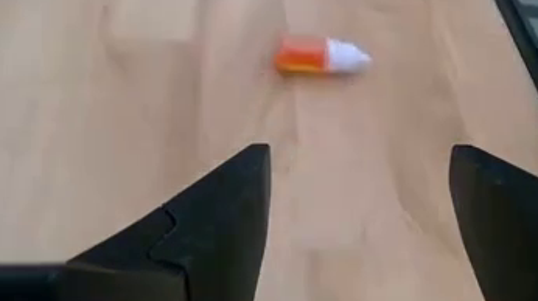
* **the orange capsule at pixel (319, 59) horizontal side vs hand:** left
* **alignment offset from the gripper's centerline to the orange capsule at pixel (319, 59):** left by 1 cm and down by 2 cm
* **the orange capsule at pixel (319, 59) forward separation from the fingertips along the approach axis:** 16 cm
